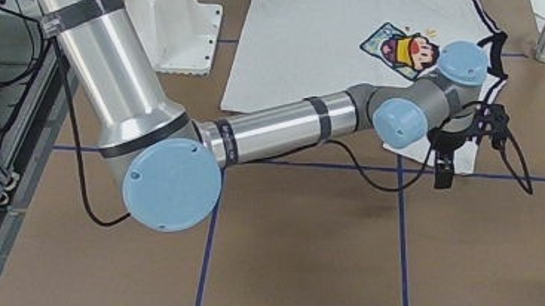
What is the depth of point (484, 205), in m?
1.19
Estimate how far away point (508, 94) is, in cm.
137.7
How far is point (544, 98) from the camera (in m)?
1.37
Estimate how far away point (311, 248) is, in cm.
112.2
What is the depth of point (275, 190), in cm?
120.4
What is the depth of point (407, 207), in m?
1.18
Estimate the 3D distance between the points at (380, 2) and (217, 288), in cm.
96.6
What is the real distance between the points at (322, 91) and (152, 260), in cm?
59.0
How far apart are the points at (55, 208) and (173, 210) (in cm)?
64.3
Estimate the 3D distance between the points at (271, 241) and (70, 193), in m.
0.46
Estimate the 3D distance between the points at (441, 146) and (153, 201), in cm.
55.5
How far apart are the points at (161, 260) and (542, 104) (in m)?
0.98
